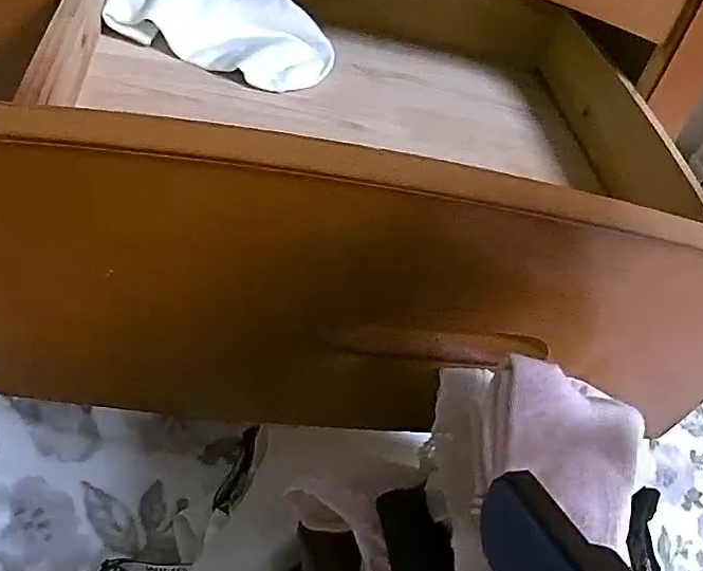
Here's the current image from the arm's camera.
Figure out whether the point at (262,165) or the point at (445,336) is nearer the camera. Return JSON. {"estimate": "point at (262,165)"}
distance camera the point at (209,201)
Report lengths in centimetres. Return JSON. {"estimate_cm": 18.7}
For this image, determine the depth of the point at (47,221). Report lengths in centimetres. Return JSON. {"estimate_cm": 18.2}
How far back from the lens is the point at (517,434)? Report lengths in centimetres. Return JSON. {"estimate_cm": 23.2}
